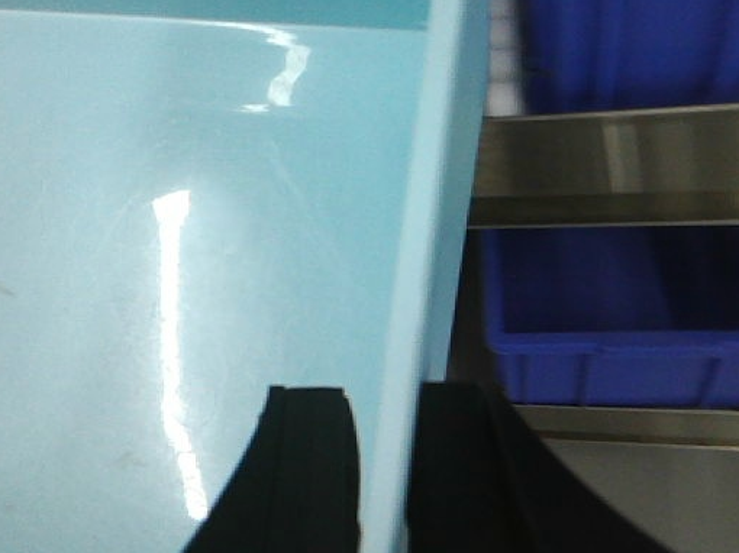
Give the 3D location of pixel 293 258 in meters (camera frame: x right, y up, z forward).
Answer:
(-0.023, 0.005, 0.217)

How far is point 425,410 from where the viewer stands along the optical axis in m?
0.107

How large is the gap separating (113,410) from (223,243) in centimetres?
5.7

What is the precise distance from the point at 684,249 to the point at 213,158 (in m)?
0.933

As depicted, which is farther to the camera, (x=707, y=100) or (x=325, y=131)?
(x=707, y=100)

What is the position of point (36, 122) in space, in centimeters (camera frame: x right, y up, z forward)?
(-10.4, 4.9, 22.5)

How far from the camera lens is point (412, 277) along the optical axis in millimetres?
130

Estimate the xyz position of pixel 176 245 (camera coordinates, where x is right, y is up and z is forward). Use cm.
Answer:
(-5.9, 1.0, 21.8)

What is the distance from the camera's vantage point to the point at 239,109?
222 mm

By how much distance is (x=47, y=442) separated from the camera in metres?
0.212

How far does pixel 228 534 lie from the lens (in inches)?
3.11

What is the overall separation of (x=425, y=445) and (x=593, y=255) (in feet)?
3.189

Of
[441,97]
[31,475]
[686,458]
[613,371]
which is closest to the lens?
[441,97]

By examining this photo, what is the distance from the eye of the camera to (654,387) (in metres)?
0.938

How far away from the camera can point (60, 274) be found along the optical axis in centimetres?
22.0

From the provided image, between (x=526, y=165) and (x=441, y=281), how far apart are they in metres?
0.342

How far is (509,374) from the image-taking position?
917mm

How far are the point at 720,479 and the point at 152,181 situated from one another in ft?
3.827

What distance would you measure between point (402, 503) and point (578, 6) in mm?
359

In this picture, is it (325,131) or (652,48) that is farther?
(652,48)

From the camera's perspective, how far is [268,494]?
86mm

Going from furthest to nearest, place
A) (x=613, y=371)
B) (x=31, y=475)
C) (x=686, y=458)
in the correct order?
(x=686, y=458), (x=613, y=371), (x=31, y=475)
